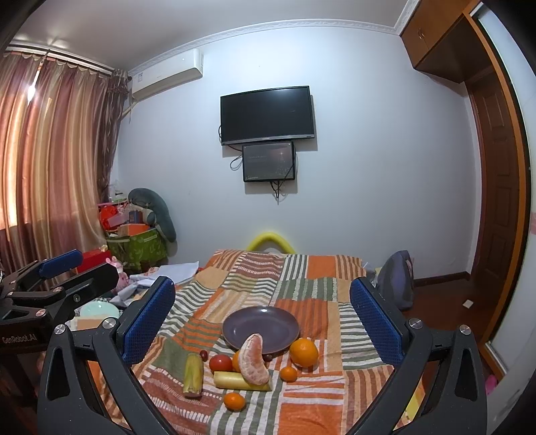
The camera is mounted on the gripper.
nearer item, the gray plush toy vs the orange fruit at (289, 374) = the orange fruit
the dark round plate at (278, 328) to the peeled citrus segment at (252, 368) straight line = 0.188 m
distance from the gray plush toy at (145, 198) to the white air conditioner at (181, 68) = 1.250 m
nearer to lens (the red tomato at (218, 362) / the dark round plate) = the red tomato
